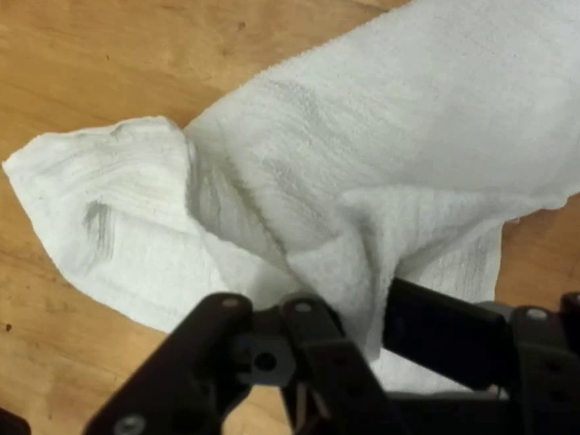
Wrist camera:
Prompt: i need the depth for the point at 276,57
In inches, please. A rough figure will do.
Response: Around 13 in

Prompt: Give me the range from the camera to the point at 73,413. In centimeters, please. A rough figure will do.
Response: Around 38 cm

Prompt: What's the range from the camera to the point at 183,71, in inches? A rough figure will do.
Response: Around 13 in

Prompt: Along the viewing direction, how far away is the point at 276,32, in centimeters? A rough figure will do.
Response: Around 32 cm

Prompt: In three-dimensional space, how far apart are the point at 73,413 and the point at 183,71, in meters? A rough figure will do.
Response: Around 0.28 m

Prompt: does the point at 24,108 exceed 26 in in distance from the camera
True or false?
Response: False

